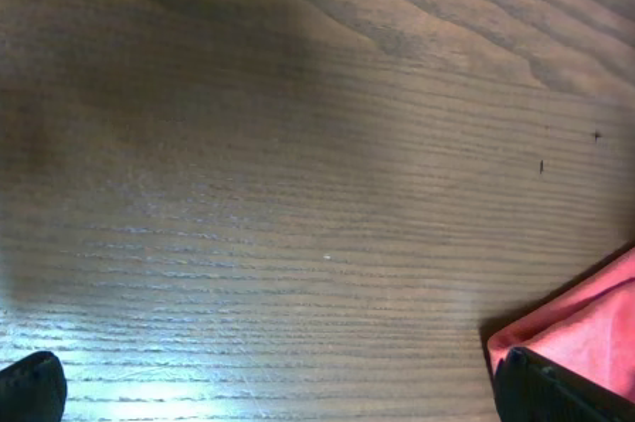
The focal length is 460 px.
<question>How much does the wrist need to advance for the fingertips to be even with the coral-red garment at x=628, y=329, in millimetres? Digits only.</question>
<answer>102</answer>
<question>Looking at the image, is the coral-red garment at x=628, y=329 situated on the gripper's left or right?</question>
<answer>right</answer>
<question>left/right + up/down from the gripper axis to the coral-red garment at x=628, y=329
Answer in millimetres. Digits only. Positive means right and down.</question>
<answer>[168, 75]</answer>
